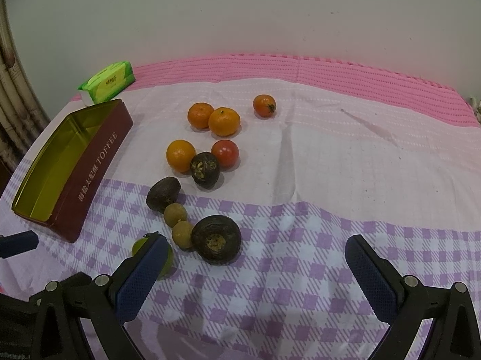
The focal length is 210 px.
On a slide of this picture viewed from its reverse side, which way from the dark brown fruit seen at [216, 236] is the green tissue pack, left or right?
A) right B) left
A
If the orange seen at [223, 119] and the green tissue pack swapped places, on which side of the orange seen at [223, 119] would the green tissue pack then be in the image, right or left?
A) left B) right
B
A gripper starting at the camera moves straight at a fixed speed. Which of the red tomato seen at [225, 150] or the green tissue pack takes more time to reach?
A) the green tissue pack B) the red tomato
A
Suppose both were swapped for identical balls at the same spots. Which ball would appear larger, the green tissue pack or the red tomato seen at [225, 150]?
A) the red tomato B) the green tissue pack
A
